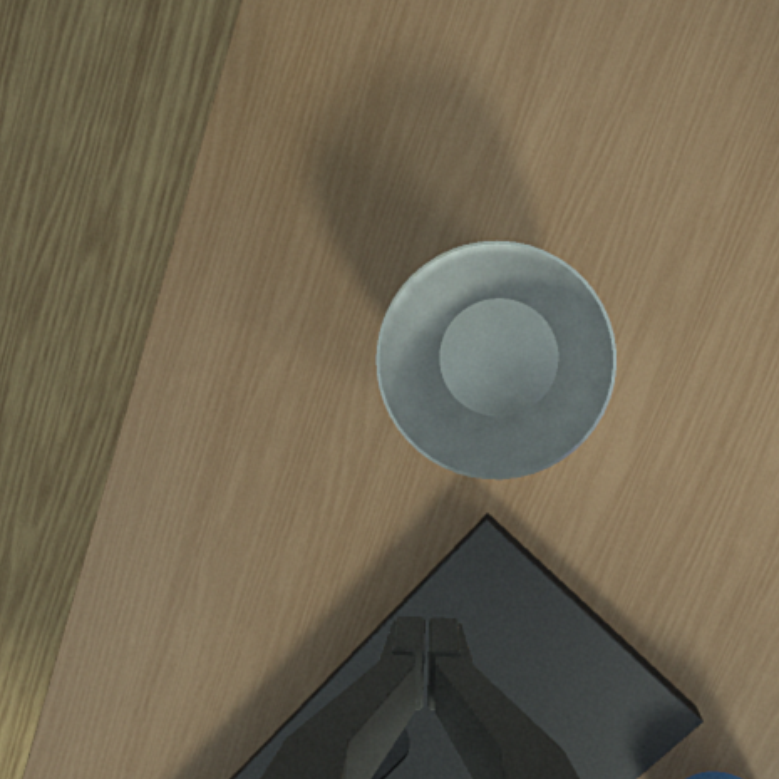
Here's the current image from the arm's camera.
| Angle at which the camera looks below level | 76° |
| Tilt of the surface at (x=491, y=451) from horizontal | 66° |
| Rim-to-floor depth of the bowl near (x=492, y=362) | 0.037 meters |
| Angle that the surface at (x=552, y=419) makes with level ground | 59° |
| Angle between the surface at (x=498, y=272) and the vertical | 28° |
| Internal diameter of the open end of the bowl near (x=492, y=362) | 0.079 meters |
